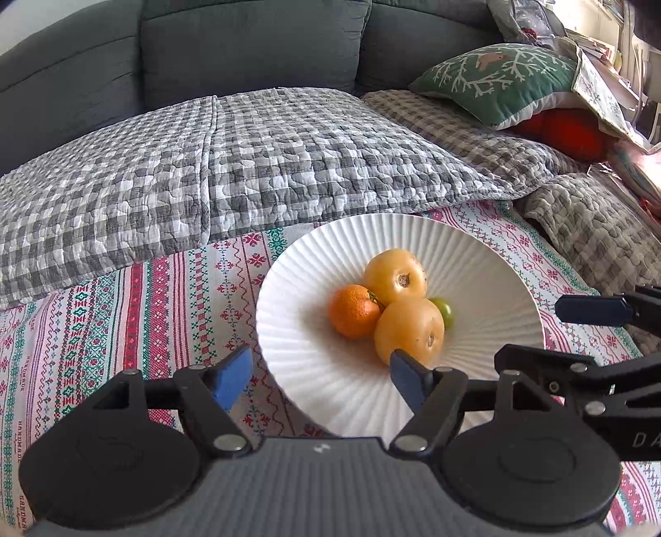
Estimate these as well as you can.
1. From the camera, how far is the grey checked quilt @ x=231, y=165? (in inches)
12.4 inches
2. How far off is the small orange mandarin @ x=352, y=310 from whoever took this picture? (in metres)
0.203 metres
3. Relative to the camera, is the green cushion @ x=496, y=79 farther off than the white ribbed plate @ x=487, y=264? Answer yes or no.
yes
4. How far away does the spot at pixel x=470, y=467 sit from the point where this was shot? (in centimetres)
4.8 centimetres
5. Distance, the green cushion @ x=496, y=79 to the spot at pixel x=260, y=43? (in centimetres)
53.1 centimetres
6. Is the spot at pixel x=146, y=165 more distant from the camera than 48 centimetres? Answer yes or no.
no
